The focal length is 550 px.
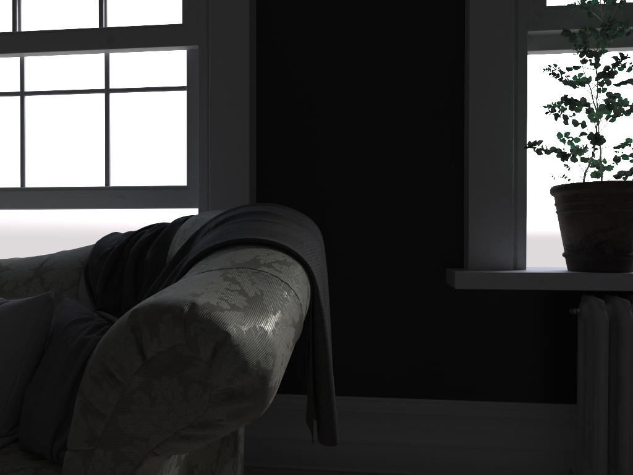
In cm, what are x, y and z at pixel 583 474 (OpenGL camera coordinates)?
(102, -86, -210)

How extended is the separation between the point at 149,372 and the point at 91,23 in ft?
7.29

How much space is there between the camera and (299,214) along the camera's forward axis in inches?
59.0

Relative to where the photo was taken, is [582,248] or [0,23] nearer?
[582,248]

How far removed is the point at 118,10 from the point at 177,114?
1.76ft

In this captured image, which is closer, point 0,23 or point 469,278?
point 469,278

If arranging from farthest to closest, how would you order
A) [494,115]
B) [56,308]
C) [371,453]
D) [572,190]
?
1. [371,453]
2. [494,115]
3. [572,190]
4. [56,308]

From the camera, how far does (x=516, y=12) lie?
2290 millimetres

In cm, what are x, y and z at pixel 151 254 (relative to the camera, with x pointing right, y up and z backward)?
(-52, -2, -174)

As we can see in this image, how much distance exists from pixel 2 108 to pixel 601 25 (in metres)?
2.63

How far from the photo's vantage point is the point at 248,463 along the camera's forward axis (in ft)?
8.21

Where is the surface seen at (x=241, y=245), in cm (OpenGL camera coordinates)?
(-16, 1, -117)

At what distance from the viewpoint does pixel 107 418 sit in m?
0.85

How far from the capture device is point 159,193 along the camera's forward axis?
2.52 metres

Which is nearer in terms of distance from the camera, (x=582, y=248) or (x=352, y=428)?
(x=582, y=248)

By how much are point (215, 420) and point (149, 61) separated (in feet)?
7.06

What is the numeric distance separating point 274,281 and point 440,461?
175cm

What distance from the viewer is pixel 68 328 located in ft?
5.24

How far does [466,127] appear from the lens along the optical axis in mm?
2343

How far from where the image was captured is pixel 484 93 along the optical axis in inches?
89.1

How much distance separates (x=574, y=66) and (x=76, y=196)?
2.23m

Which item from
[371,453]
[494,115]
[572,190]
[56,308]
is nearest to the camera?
[56,308]

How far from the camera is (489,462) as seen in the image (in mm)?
2374
